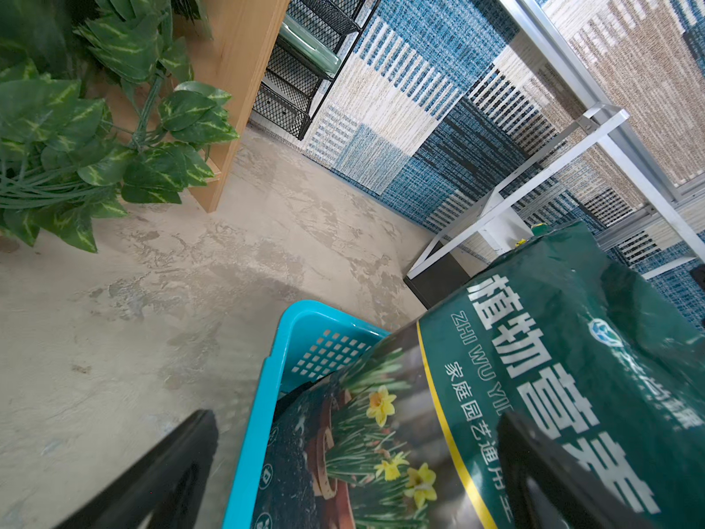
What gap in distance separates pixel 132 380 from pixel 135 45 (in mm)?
242

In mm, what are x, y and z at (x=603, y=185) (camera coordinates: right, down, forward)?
(613, -181, 700)

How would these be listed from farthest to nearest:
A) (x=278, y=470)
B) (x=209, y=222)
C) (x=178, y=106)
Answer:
(x=209, y=222) → (x=278, y=470) → (x=178, y=106)

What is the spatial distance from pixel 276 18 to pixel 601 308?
1.012 feet

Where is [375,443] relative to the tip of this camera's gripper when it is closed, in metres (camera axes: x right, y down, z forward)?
(0.014, 0.068, 0.113)

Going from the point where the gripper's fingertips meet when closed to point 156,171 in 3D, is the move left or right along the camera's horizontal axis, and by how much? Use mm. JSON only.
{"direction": "left", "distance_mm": 139}

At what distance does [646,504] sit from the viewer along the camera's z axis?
133mm

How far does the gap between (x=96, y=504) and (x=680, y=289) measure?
1.059 metres

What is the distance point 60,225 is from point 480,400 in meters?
0.312

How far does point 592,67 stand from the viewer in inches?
19.37

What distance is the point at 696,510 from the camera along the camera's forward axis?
4.82 inches

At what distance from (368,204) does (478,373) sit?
490 millimetres

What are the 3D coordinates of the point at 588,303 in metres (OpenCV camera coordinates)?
(0.153, 0.023, 0.187)

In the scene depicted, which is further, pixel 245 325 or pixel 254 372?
pixel 245 325

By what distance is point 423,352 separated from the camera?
227 mm

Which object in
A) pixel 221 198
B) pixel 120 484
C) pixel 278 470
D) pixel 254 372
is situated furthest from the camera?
pixel 221 198

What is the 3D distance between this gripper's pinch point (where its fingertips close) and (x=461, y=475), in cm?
12.0

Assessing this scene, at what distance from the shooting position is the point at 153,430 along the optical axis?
10.10 inches

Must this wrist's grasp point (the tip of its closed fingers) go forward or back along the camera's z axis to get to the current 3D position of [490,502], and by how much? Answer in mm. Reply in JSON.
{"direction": "forward", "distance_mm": 67}

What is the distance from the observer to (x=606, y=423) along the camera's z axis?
6.00 inches

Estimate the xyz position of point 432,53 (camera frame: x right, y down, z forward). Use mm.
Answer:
(133, -327, 480)

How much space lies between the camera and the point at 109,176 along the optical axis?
213mm

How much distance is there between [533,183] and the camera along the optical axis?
398 millimetres

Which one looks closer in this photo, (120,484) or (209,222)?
(120,484)

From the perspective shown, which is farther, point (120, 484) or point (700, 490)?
point (700, 490)

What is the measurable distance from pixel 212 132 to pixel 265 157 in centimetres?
32.0

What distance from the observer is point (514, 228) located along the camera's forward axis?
1.734 ft
